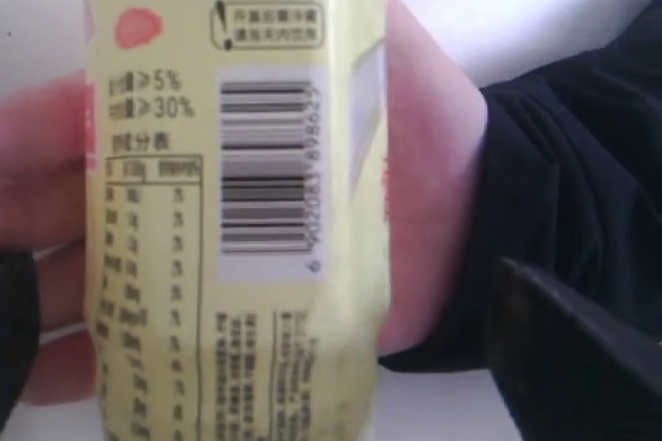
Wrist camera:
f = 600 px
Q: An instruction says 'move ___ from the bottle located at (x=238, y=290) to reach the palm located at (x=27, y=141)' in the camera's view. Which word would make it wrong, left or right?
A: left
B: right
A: B: right
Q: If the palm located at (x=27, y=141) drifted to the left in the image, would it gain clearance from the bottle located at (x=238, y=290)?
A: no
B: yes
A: B: yes
